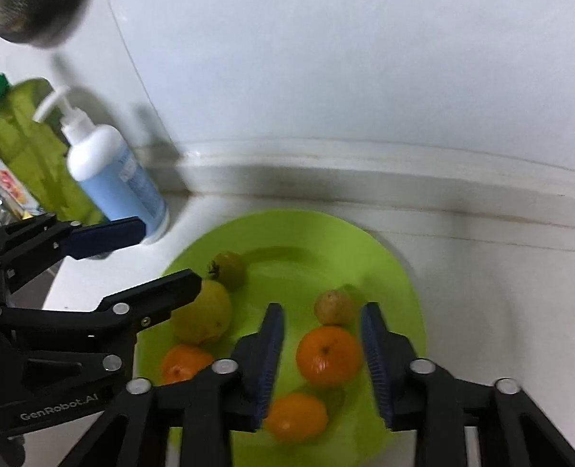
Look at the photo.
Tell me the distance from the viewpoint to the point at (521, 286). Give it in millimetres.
185

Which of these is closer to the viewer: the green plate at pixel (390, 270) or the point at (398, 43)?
point at (398, 43)

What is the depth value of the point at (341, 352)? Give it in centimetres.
16.3

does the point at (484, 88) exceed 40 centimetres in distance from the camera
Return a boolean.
False

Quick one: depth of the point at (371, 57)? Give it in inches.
6.6

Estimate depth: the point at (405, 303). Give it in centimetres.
18.8

